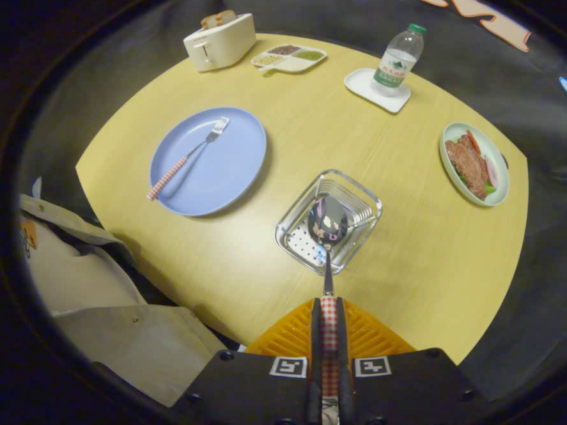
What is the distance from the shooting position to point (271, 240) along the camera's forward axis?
11.67 inches

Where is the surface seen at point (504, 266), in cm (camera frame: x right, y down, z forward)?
(42.8, 12.5, 22.3)

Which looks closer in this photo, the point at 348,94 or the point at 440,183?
the point at 440,183

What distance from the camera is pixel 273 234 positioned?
29.7 cm

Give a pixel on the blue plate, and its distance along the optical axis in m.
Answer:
(231, 166), 0.320 m

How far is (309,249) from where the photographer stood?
276mm

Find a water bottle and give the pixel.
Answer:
(398, 61)

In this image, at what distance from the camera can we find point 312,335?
3.49 inches

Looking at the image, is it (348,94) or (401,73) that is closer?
(401,73)

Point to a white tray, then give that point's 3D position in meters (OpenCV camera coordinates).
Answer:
(365, 86), at (0.154, -0.314, 0.346)

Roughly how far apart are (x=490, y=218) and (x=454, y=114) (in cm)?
29.5

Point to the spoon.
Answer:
[327, 222]

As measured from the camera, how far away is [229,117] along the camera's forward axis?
1.079 ft

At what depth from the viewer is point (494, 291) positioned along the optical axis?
0.216 m

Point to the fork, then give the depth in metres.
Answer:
[186, 158], 0.322 metres

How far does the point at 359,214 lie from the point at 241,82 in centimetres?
41.3

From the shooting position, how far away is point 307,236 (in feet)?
0.914

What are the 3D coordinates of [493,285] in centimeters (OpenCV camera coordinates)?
(38.9, 16.3, 22.0)

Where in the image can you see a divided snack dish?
(289, 57)

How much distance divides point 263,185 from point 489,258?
43.5cm

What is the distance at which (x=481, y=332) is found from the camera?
20.0cm

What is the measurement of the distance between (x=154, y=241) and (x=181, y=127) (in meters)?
0.234
